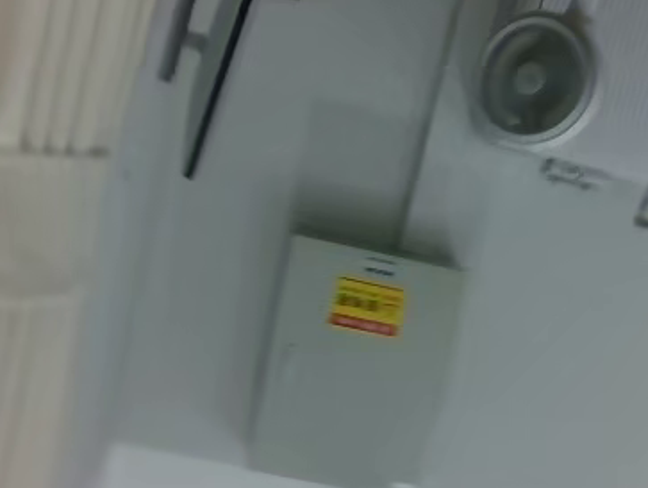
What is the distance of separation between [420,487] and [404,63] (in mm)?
1196

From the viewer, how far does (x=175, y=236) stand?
9.752 feet

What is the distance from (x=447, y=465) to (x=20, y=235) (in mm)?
2505

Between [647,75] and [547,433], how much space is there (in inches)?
41.12

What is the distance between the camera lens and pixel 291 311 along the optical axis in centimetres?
298.3

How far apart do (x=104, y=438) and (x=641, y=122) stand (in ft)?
5.519

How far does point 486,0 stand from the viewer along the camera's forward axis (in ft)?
9.490

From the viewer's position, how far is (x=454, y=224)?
2.984 m

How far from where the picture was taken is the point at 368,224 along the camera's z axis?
2.982m

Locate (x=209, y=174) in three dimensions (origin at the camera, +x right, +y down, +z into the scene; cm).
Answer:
(-30.8, -18.8, 294.8)

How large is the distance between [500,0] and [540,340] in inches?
36.90

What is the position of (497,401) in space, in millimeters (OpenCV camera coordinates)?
(492, 447, 3057)

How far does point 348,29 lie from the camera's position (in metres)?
2.893

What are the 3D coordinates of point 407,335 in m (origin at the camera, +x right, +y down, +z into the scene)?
(0.233, 0.254, 3.003)

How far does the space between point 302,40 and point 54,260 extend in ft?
7.282

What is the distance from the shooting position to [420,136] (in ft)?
9.662

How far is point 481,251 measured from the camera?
2996mm

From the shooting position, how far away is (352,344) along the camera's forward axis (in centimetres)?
300.2
